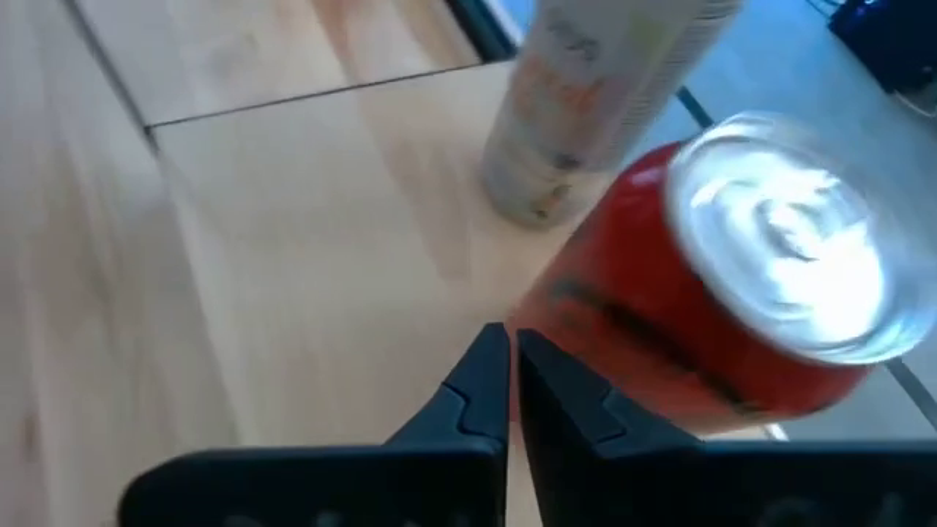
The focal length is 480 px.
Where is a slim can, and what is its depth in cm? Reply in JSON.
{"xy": [609, 53], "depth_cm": 13.4}
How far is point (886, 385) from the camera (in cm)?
128.2
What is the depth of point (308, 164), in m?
0.215
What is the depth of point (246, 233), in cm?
19.5
